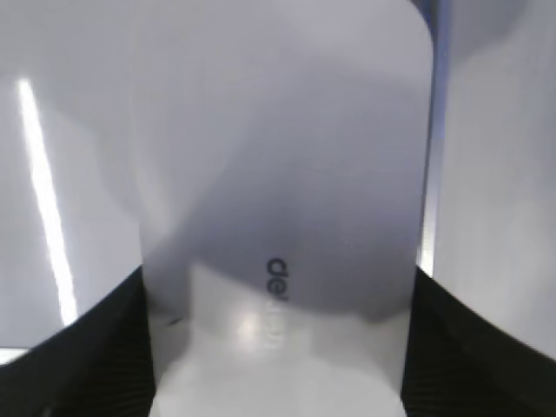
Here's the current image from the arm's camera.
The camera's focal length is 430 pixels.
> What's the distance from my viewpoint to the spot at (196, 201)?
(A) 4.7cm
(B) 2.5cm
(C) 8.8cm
C
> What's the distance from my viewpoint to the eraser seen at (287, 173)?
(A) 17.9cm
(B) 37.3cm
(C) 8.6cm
C
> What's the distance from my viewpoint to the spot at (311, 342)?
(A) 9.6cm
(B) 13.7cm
A
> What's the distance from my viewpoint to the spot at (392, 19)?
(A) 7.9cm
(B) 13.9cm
A
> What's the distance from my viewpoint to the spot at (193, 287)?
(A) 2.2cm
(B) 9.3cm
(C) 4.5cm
B
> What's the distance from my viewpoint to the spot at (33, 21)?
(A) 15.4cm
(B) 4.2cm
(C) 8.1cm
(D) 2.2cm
A
